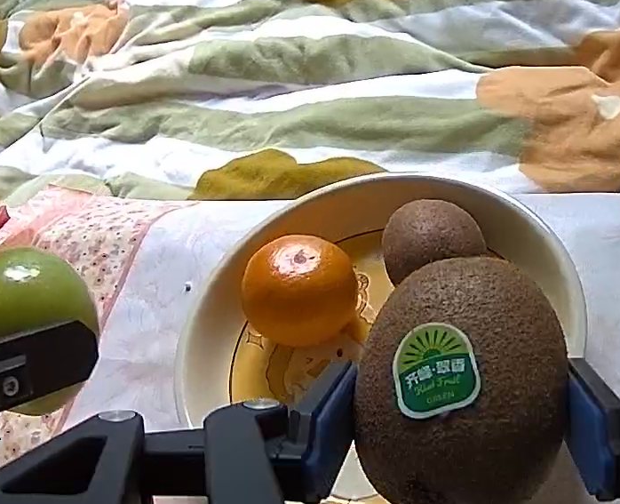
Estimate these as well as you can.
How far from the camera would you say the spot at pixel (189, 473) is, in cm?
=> 9.5
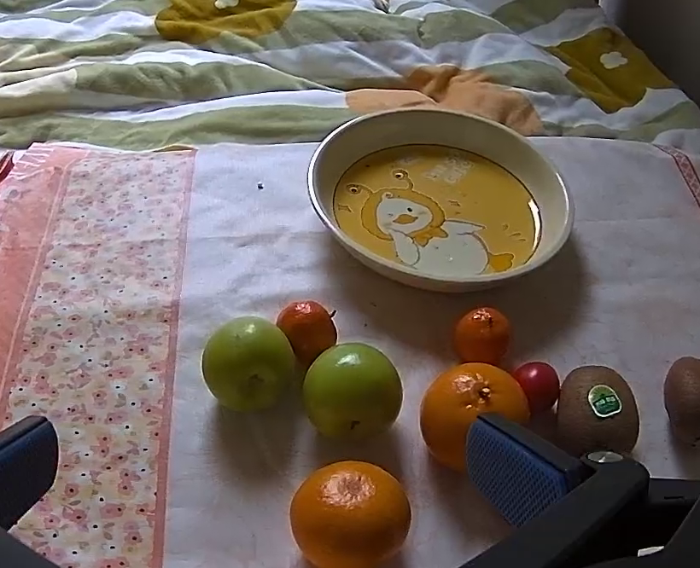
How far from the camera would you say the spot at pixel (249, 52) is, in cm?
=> 98.1
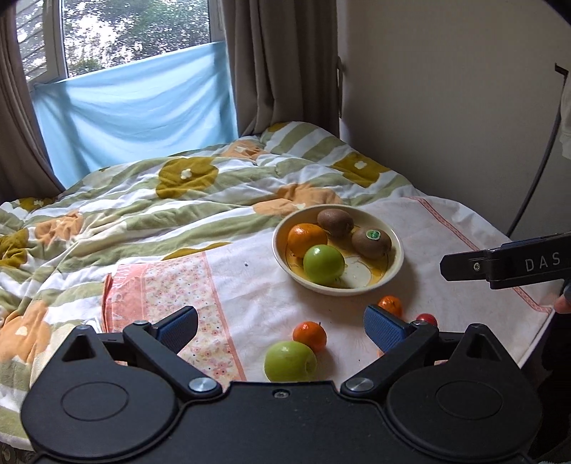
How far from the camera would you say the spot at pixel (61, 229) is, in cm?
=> 75.4
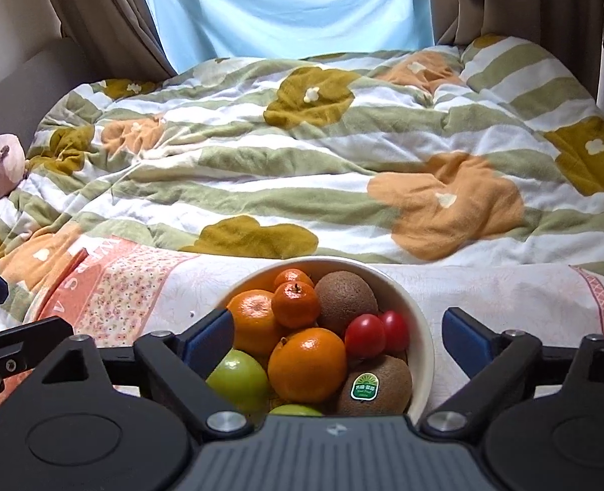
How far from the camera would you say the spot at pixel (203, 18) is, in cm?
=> 134.3
